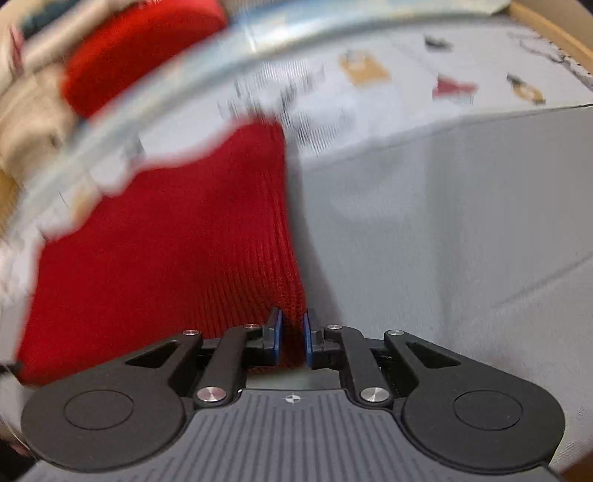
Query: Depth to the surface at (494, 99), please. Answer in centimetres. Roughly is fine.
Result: It's 26 centimetres away.
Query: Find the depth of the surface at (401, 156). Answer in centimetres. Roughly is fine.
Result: I'd estimate 26 centimetres.
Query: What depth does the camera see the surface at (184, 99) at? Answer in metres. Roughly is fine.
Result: Its depth is about 0.48 metres.
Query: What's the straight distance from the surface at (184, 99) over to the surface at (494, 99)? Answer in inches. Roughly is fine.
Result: I'd say 22 inches.
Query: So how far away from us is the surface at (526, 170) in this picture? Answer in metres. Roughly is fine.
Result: About 0.21 metres from the camera.
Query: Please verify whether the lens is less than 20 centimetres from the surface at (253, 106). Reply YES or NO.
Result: NO
